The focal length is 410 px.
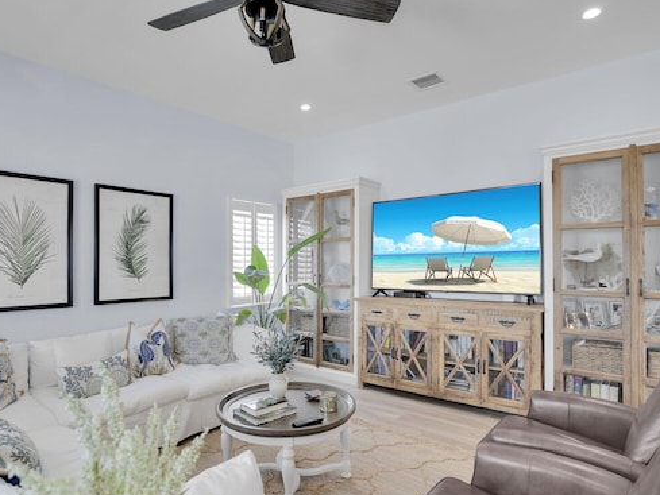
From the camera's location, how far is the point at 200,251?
4255 mm

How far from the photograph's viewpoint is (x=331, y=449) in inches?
113

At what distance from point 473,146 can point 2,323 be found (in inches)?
168

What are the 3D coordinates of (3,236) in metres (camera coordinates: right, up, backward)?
(-2.42, 0.08, -2.90)

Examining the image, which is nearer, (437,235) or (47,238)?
(47,238)

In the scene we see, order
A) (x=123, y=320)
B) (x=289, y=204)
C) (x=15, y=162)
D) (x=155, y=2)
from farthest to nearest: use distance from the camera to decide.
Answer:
1. (x=289, y=204)
2. (x=123, y=320)
3. (x=15, y=162)
4. (x=155, y=2)

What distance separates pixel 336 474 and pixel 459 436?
1126 mm

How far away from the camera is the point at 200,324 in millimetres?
3670

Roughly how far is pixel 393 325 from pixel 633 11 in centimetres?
291

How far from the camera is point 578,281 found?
3320mm

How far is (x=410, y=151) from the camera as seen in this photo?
449 centimetres

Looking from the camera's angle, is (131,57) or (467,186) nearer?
(131,57)

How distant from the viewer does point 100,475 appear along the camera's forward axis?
19.9 inches

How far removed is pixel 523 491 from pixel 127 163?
374 centimetres

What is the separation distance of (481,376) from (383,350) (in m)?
0.95

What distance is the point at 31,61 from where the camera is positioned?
308 centimetres

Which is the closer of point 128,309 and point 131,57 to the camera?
point 131,57

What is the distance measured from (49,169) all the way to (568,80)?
433 cm

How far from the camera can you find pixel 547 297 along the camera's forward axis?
11.2 feet

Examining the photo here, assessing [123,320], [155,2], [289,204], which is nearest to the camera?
[155,2]

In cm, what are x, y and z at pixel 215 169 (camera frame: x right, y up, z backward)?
(-126, 85, -444)

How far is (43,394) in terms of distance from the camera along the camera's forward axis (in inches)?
103

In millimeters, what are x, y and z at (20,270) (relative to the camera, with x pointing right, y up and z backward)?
(-2344, -175, -2977)
